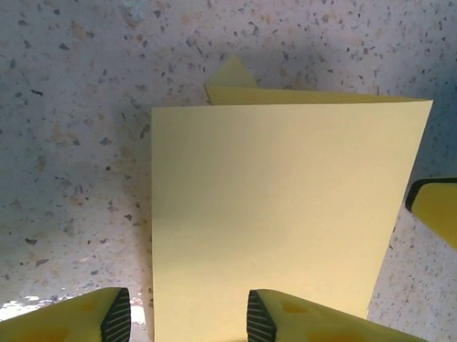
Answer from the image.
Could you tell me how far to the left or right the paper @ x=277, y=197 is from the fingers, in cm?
Right: 2.9 centimetres

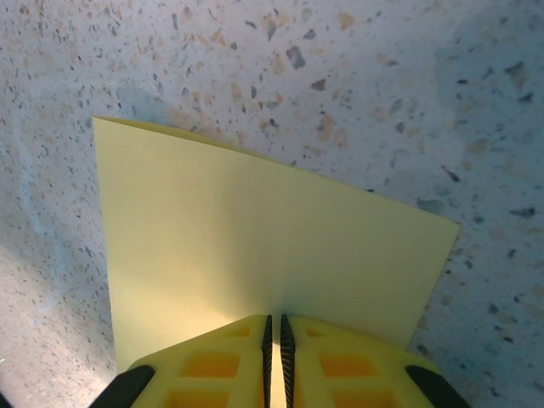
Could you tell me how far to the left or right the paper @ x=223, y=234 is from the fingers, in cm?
Left: 1.5 centimetres

